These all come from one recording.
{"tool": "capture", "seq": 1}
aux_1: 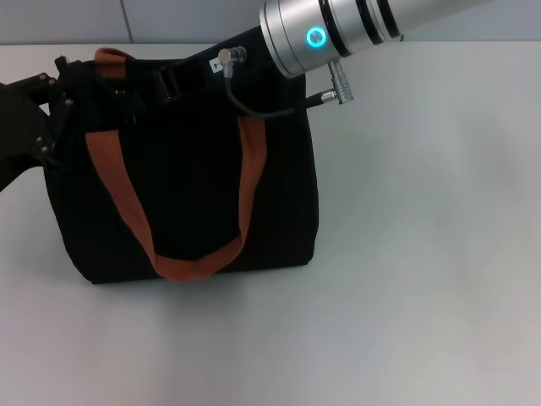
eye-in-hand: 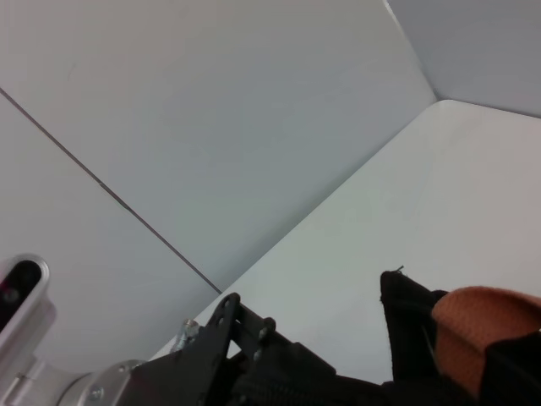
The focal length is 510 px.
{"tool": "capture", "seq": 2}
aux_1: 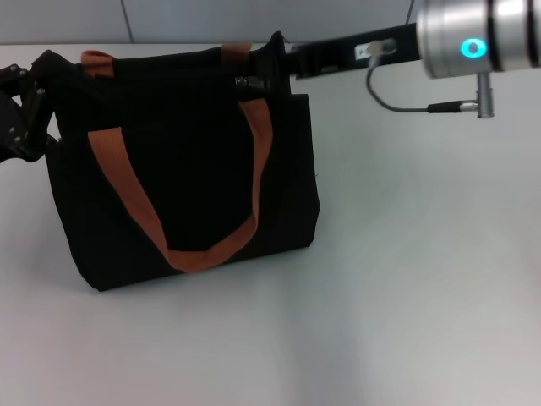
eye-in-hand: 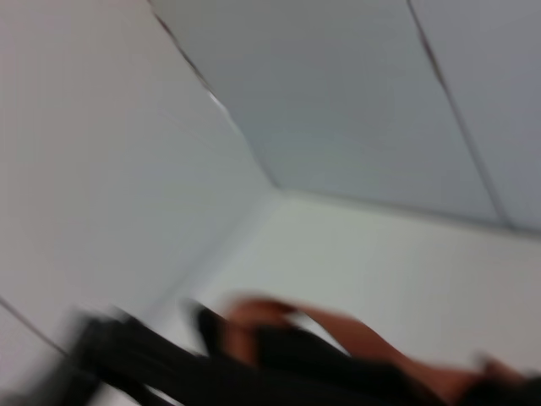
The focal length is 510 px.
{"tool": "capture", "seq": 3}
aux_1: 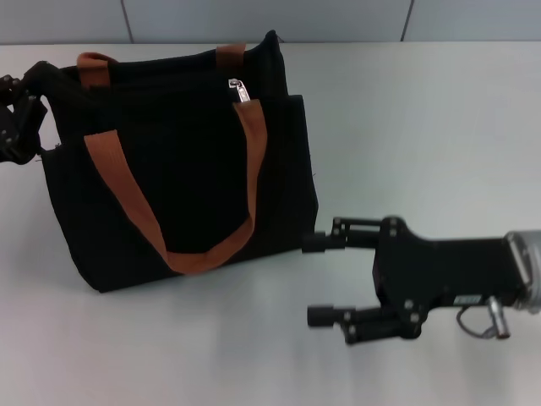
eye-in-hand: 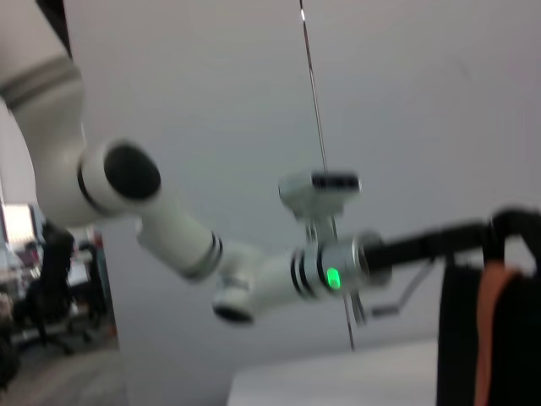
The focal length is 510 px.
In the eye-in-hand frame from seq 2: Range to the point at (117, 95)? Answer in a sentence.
That's 701 mm.
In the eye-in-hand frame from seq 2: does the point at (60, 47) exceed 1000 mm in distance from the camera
no
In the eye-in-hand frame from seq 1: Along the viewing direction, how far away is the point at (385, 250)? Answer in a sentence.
The depth is 554 mm.
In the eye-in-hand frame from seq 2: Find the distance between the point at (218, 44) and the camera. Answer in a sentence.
That's 674 mm.
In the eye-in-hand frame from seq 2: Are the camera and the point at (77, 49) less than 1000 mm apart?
yes
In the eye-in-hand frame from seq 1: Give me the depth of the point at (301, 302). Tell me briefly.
Around 575 mm.
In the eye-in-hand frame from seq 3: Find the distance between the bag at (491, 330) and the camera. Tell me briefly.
Roughly 315 mm.
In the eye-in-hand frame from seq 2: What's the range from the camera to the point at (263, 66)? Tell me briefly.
Roughly 633 mm.
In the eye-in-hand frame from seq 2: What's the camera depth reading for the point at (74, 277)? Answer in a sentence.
I'd estimate 714 mm.
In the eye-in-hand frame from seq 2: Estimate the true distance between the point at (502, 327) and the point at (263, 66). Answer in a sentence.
I'd say 394 mm.
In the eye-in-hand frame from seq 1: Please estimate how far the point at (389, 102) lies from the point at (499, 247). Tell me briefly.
About 299 mm apart.
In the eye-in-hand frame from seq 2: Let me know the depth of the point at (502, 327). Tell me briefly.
Looks like 448 mm.
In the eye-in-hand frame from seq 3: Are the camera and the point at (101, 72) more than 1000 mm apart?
no
